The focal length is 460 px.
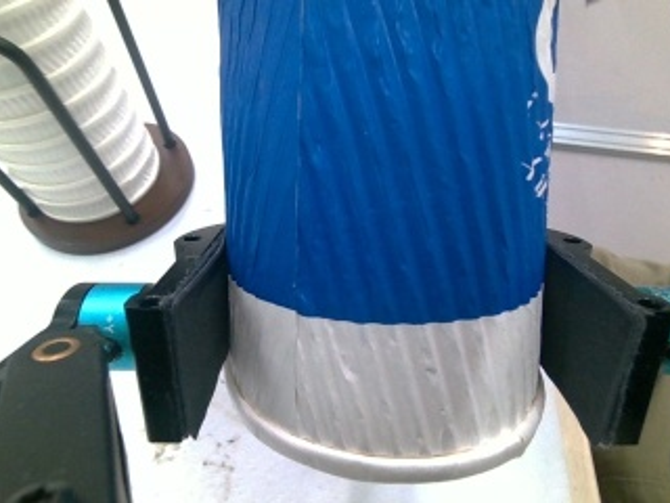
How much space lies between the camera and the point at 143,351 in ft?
0.241

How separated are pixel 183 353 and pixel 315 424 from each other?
0.081 feet

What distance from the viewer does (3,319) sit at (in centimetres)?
24.6

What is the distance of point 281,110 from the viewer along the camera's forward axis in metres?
0.065

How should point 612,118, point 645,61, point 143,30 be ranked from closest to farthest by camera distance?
point 143,30
point 612,118
point 645,61

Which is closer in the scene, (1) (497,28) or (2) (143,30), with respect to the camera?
(1) (497,28)

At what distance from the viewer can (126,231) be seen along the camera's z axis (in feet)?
0.868

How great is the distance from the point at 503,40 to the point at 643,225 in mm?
1005

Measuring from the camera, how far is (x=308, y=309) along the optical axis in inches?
2.82

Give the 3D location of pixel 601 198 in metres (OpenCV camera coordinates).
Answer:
(0.546, -0.109, 0.925)

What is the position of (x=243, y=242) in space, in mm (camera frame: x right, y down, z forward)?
(-16, -2, 79)

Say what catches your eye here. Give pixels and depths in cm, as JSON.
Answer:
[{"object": "cup", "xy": [384, 158], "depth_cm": 6.3}]

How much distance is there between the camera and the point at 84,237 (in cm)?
26.3

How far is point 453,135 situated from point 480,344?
33 millimetres

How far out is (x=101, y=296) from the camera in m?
0.084

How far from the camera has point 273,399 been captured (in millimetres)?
78

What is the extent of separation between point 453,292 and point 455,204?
1.4 cm

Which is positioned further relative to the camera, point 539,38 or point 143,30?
point 143,30
